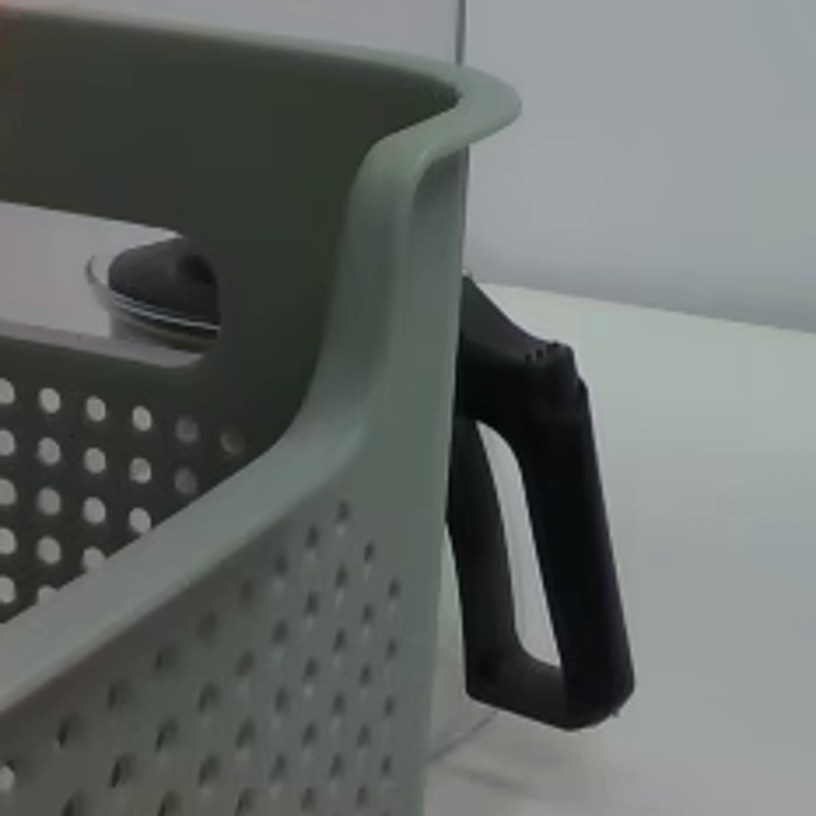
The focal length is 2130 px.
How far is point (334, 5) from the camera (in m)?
0.824
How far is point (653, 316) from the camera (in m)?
0.897
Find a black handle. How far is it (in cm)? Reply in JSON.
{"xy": [520, 386], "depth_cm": 48.0}
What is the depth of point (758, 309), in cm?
91.0
